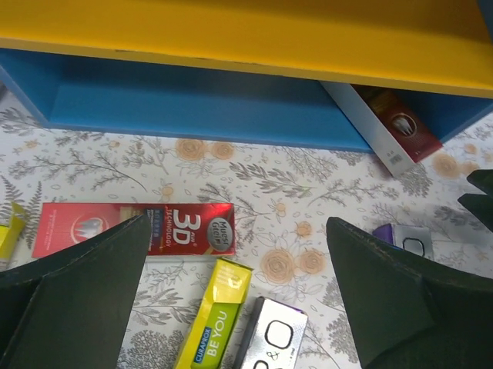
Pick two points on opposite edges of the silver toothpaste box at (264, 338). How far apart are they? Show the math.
Physical size ≈ 5.4 cm
Endpoints: (245, 331), (298, 350)
Size in the image = √((298 - 245)² + (350 - 331)²) = 56 px
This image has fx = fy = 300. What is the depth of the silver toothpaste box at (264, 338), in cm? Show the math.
Distance from the camera = focal length · physical size / size in the image = 300 · 5.4 / 56 = 28.9 cm
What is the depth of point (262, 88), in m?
0.423
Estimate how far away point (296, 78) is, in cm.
43.5
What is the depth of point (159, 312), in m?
0.313
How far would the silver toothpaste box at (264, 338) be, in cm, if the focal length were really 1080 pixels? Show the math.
Distance from the camera = focal length · physical size / size in the image = 1080 · 5.4 / 56 = 104.1 cm
